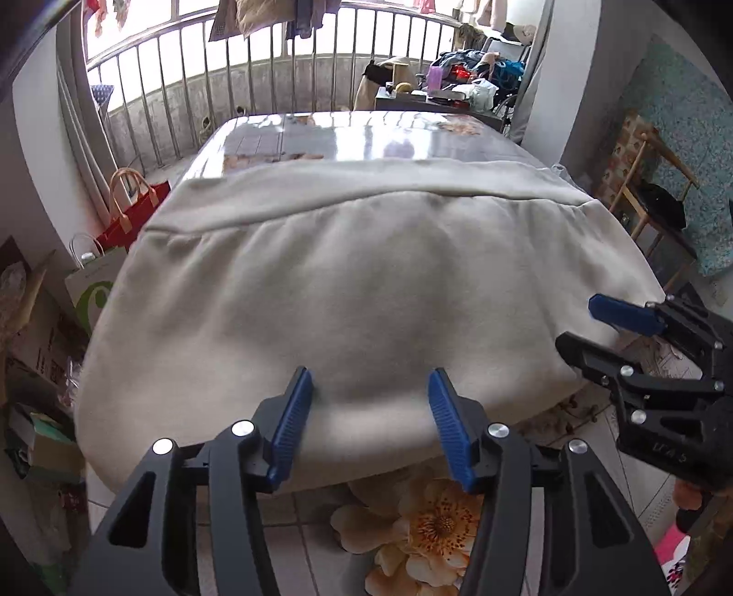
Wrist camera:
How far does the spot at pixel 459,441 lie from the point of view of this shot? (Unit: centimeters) about 7.5 cm
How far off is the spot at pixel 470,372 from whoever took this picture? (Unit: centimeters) about 11.9 cm
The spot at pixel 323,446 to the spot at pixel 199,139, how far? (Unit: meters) about 2.164 m
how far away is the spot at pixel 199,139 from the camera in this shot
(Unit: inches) about 57.2 in
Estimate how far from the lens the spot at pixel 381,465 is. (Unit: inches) about 4.1 in
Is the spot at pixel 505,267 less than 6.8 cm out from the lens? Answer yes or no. no
